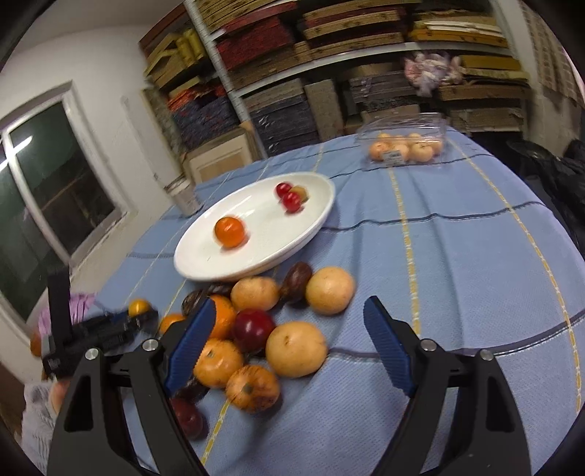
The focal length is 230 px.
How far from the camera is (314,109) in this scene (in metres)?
1.19

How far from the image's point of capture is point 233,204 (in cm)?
42.5

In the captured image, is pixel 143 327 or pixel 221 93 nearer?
pixel 143 327

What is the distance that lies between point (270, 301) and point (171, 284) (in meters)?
0.22

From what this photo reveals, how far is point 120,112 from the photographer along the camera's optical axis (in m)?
1.05

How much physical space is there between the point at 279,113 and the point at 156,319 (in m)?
1.35

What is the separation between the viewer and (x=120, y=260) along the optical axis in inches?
44.94

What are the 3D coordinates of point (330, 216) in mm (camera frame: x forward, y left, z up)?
(309, -58, 34)

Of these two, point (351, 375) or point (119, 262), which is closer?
point (351, 375)

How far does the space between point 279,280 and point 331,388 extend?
0.14 m

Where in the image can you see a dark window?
(48, 190)

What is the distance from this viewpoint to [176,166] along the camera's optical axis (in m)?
1.54

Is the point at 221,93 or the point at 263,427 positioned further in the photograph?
the point at 221,93

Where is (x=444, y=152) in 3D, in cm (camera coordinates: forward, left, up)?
(32.9, -29.7, 16.9)

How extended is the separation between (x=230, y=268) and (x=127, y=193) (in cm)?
140.4

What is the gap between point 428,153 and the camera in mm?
319

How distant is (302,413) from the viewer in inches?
4.95

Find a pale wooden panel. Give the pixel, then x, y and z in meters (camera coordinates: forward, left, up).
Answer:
[219,154], at (1.399, 0.470, 0.589)

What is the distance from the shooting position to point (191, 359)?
0.08m
